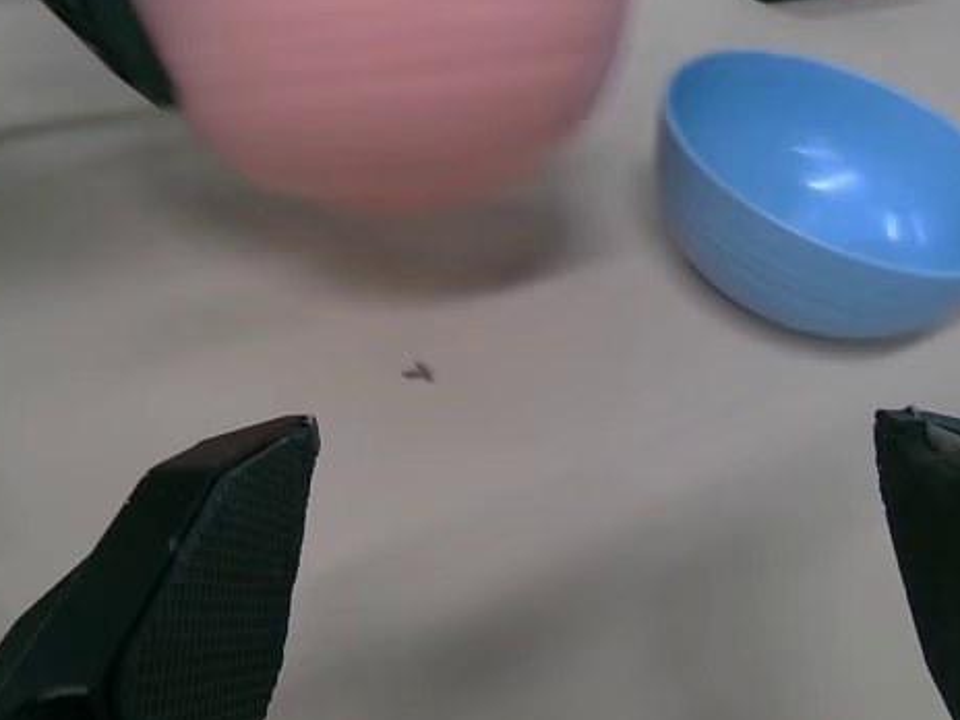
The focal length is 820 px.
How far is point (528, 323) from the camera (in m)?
0.267
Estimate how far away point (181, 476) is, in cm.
7.5
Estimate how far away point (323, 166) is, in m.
0.206
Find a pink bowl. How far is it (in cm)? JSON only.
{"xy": [406, 77], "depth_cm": 18.9}
